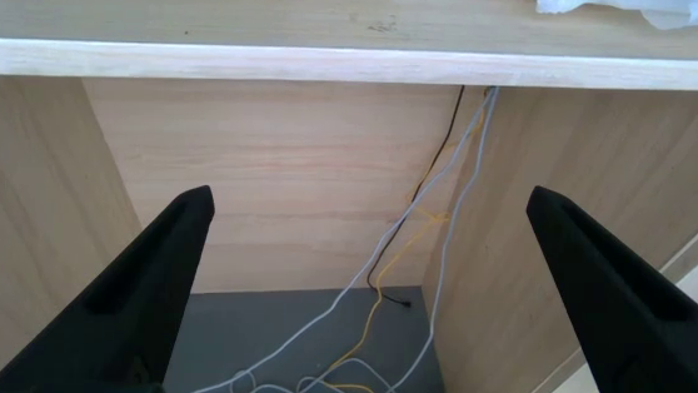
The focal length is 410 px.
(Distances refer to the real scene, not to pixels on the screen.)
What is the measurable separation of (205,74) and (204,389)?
3.073ft

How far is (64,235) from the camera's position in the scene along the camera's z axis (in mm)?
609

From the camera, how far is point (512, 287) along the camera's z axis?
2.308 ft

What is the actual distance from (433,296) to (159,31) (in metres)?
0.98

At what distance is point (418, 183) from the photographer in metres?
0.91

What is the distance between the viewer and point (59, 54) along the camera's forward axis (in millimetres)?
207

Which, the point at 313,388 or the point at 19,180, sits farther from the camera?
the point at 313,388

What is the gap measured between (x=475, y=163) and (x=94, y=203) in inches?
27.86

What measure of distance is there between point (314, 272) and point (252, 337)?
231 mm

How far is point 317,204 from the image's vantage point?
0.92m

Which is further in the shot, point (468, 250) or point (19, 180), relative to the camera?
point (468, 250)

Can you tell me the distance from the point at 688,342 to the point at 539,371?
64.6cm

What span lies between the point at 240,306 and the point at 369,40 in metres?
0.99

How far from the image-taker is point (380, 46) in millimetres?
223

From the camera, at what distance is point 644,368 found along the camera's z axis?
8.1 centimetres

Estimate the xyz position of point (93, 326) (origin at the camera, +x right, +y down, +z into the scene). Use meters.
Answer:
(-0.049, 0.025, 0.076)

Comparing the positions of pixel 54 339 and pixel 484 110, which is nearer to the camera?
pixel 54 339

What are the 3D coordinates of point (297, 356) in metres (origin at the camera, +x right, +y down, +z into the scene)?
(-0.131, 0.405, 1.011)

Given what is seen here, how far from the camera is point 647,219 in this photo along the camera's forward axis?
1.455 ft

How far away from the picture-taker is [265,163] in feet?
2.73

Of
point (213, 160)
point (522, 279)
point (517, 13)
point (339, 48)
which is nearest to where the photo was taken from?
point (339, 48)

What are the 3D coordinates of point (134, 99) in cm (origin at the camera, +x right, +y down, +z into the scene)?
(-36.8, -16.5, 70.2)

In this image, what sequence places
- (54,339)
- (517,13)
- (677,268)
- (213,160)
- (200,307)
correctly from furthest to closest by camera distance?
(200,307), (213,160), (677,268), (517,13), (54,339)
